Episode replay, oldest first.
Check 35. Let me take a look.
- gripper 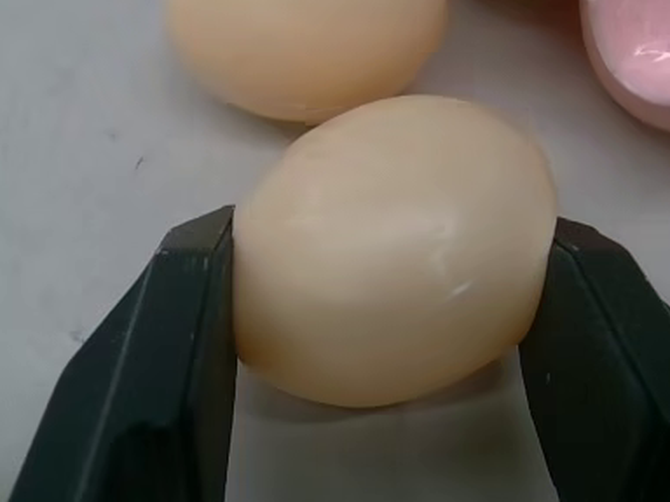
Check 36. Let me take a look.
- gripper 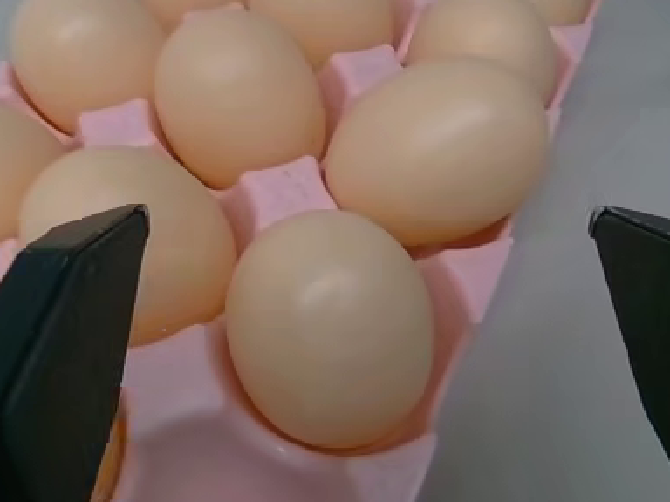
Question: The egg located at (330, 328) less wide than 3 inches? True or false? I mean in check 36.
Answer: True.

